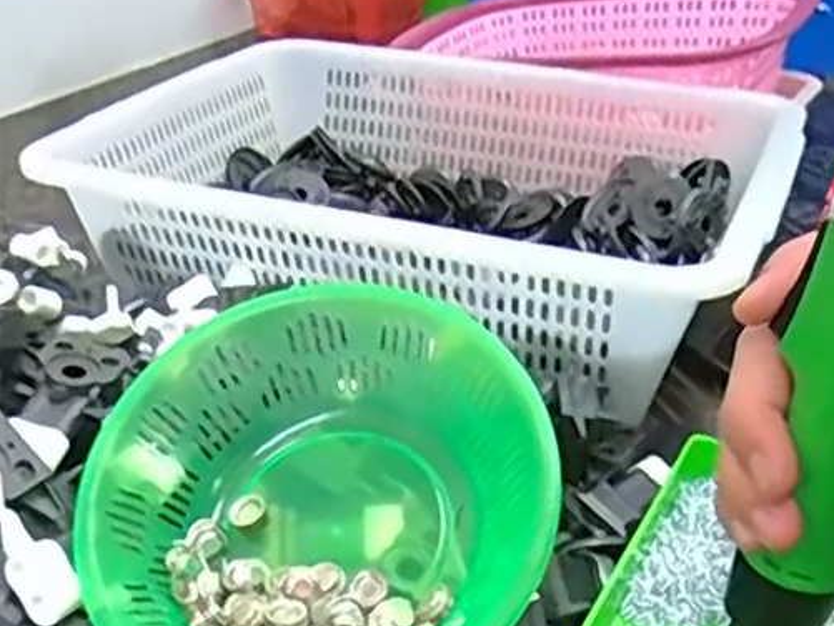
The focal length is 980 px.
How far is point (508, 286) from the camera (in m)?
0.55
